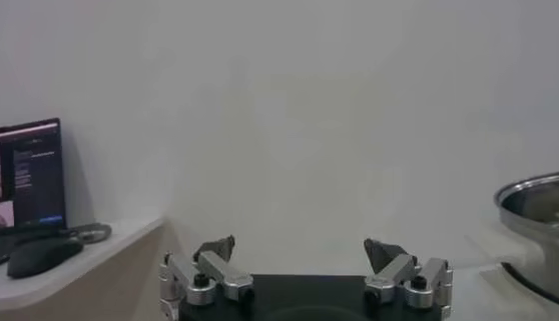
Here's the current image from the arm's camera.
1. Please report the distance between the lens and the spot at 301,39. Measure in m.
0.692 m
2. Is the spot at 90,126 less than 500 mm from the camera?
no
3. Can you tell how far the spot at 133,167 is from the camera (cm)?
77.2 cm
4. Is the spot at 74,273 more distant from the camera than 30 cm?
yes
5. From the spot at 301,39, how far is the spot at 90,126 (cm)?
52.4 cm
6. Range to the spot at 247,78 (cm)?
71.4 cm
